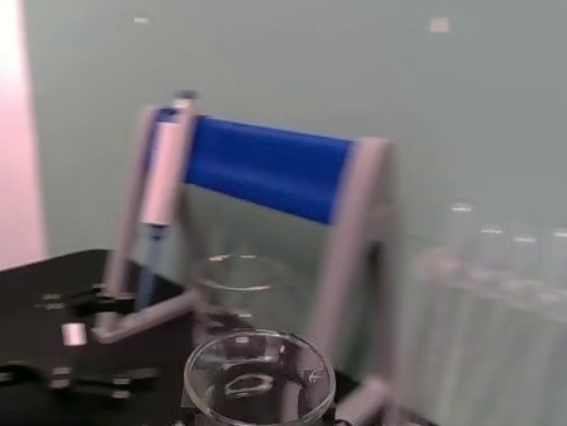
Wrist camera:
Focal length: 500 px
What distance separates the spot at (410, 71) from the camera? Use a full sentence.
The distance from the camera to the spot at (410, 71) is 44.8cm.
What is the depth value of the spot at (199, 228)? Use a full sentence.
The z-distance from the camera to the spot at (199, 228) is 68.2cm.
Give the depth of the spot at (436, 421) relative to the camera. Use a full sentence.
The depth of the spot at (436, 421) is 49.0cm.
